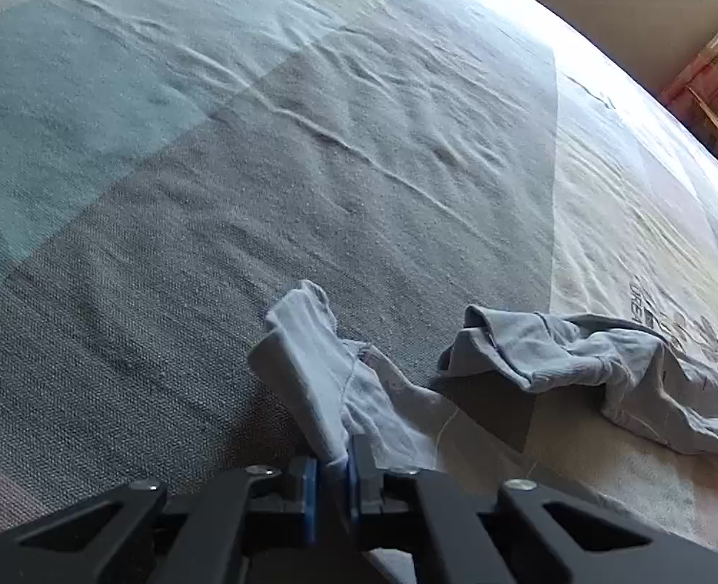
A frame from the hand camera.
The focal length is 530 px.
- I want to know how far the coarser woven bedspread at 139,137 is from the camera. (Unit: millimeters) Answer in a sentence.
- The coarser woven bedspread at 139,137 has a depth from the camera of 255 mm.
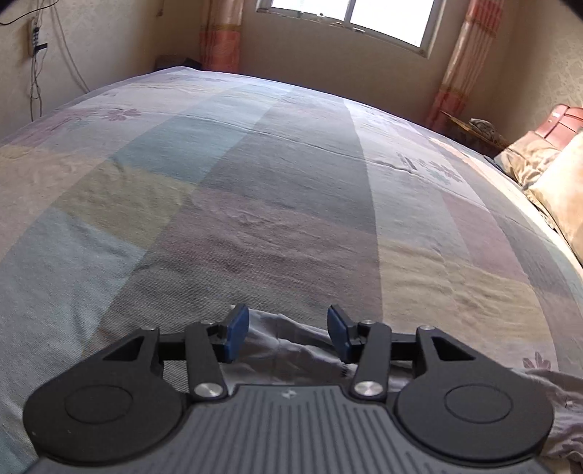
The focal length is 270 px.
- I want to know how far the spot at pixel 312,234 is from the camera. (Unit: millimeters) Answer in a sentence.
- The spot at pixel 312,234 has a depth from the camera of 317 mm.
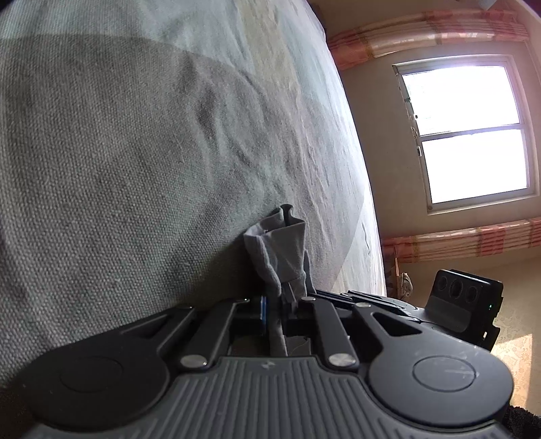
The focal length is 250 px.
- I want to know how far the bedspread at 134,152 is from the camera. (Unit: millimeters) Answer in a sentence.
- The bedspread at 134,152 has a depth from the camera of 75 mm.
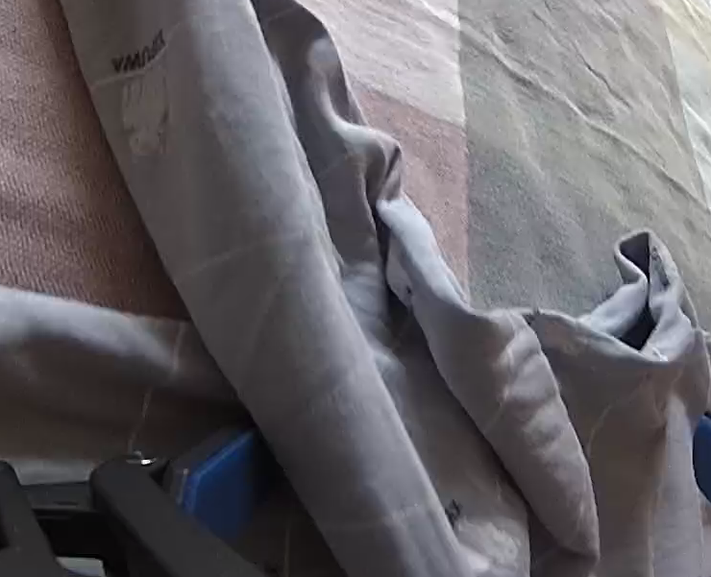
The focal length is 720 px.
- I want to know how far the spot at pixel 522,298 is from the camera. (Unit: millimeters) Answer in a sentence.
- The spot at pixel 522,298 has a depth from the camera of 265 mm.
